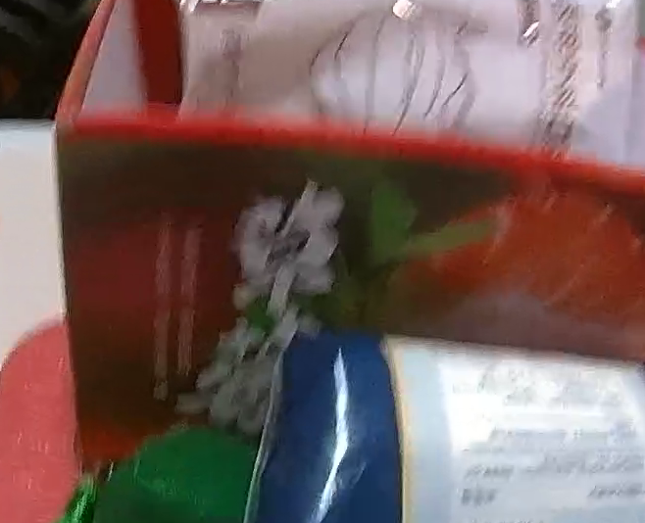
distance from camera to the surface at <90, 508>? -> Approx. 20.5 centimeters.
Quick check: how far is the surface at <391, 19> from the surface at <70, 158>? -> Approx. 22.0 centimeters.
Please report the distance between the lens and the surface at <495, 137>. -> Approx. 37.2 centimeters.
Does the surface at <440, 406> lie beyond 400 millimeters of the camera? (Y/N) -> N.
